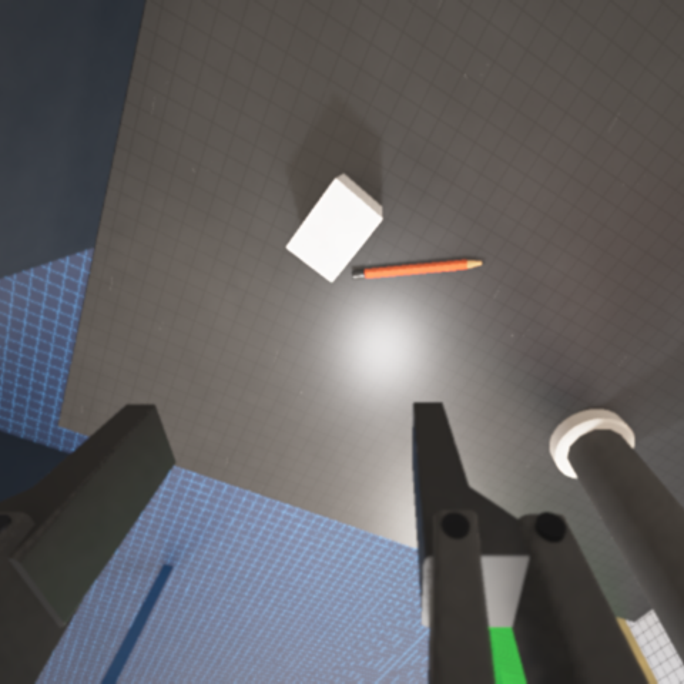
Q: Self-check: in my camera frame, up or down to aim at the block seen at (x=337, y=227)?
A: up
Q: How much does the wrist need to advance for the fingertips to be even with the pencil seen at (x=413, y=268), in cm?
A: 27.1
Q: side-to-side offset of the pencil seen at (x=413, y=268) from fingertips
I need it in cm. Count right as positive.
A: 4.7
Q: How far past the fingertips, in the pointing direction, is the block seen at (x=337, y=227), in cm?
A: 21.2
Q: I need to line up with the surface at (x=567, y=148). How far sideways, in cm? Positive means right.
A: 17.4
